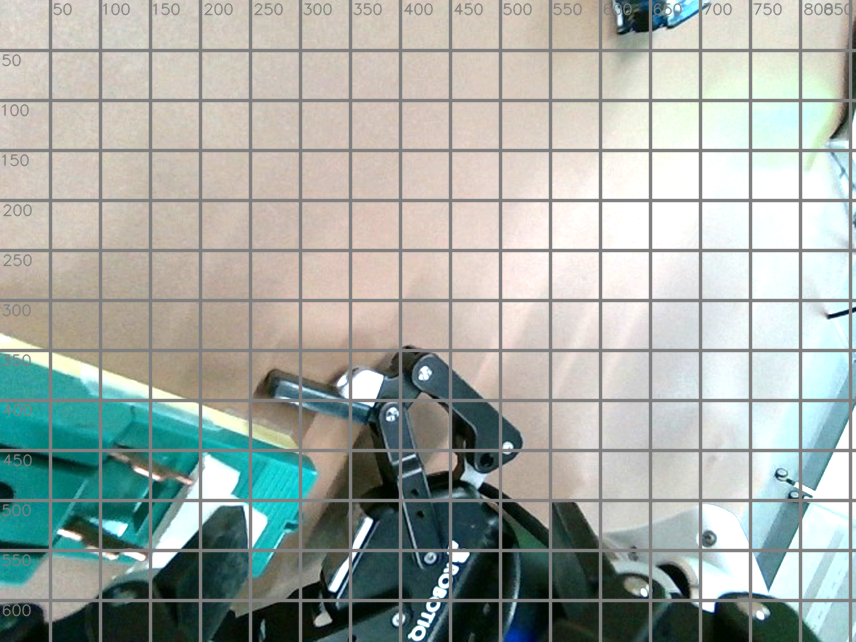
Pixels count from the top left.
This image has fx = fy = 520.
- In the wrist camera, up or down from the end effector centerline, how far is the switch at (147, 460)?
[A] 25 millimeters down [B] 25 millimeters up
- B
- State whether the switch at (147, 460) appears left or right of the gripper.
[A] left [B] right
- A
